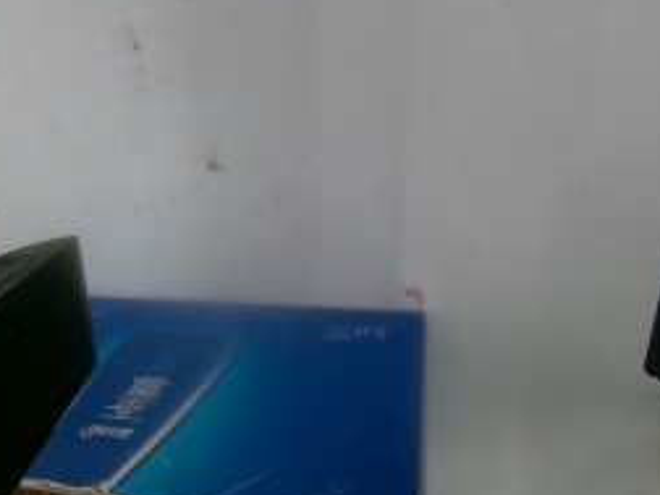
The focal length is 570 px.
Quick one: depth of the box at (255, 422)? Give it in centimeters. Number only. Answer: 23.5
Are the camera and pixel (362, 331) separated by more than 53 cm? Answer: No
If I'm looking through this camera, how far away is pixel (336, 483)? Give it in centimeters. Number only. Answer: 20.2
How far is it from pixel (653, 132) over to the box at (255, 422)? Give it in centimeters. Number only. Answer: 23.1
